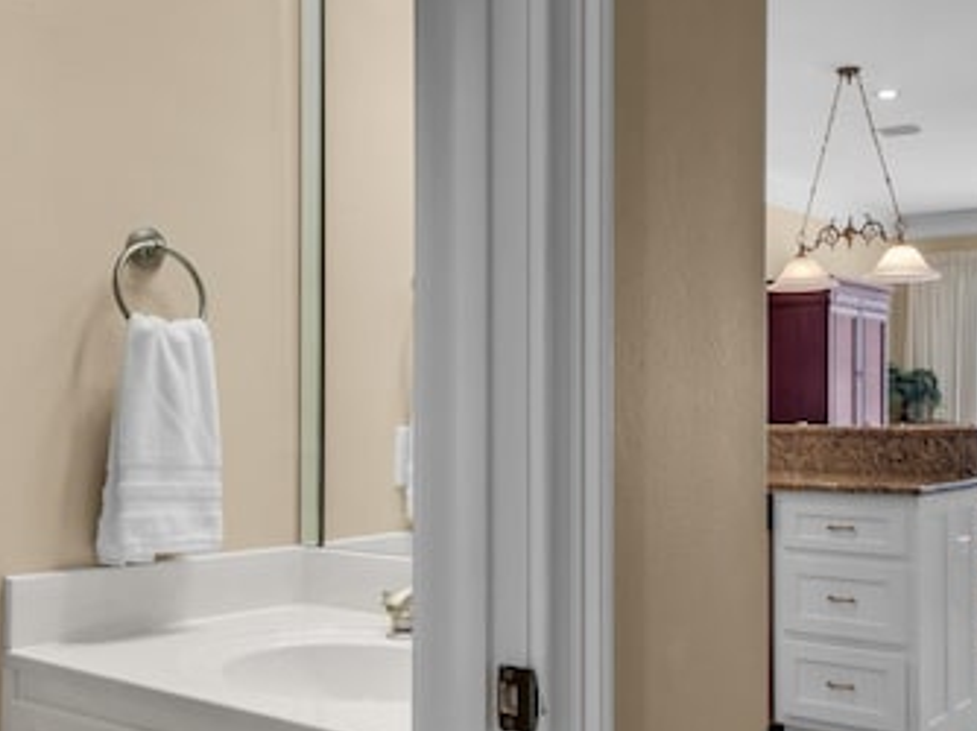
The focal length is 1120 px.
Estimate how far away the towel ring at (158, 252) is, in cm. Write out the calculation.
Endpoints: (111, 280), (204, 280)
Physical size: about 16.2 cm
Apparent size = 204 - 111 = 93 px
Depth = focal length * physical size / apparent size = 1120 * 16.2 / 93 = 195.1 cm
